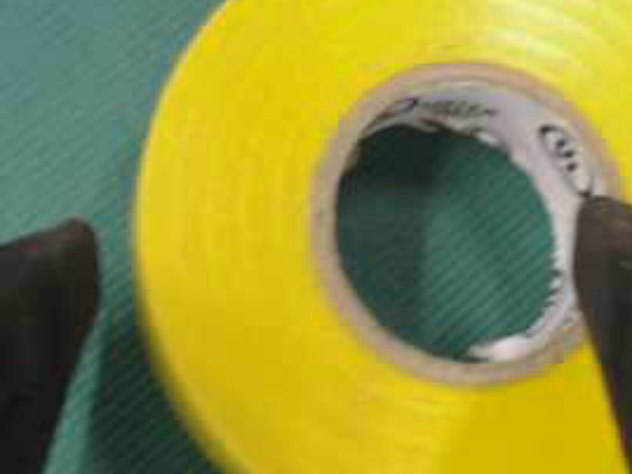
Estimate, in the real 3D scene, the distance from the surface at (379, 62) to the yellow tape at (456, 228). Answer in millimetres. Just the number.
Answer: 27
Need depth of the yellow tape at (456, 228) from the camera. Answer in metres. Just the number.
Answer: 0.187
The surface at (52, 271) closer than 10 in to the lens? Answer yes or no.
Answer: Yes
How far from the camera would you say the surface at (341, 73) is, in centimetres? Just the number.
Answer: 16.9
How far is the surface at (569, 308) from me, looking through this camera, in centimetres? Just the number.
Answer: 17.4
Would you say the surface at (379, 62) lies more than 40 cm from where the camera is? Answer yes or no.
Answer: No
